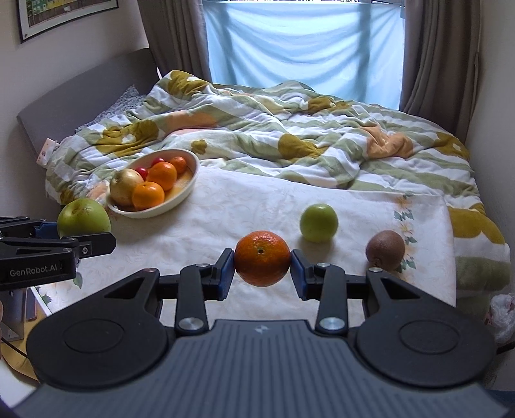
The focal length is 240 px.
[request] Seen from the wrist camera, is moving the orange at (262, 258) toward the kiwi a move to the right or to the left?
[reply] right
[request] Check this for me: is the small green apple narrower than 0.02 m? Answer yes or no.
[reply] no
[request] camera frame: the location of the small green apple at (318, 222) relative to the kiwi at (385, 250), as left/right, up/down, forward/back distances? Answer in m.
[reply] left 0.077 m; up 0.032 m; forward 0.040 m
[request] The orange at (262, 258) doesn't move, so does the small green apple have to travel farther from the camera or closer to the camera to get to it?
[reply] closer
